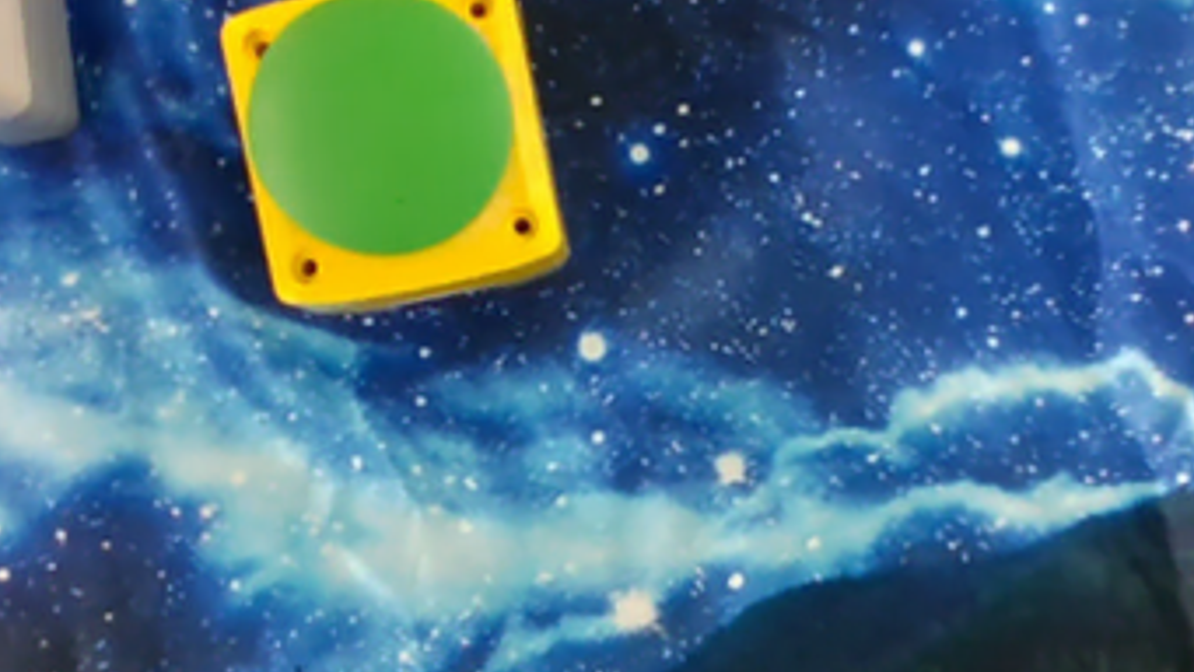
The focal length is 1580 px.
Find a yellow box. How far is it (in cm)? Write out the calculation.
Location: (509, 246)
Edge pixels: (251, 172), (536, 113)
Size in the image = √((536 − 251)² + (172 − 113)²) = 291 px
Real size ≈ 6.9 cm
Depth = focal length × real size / size in the image = 1580 × 6.9 / 291 = 37.5 cm
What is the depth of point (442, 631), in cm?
44.2
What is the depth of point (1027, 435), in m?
0.446
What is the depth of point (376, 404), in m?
0.441
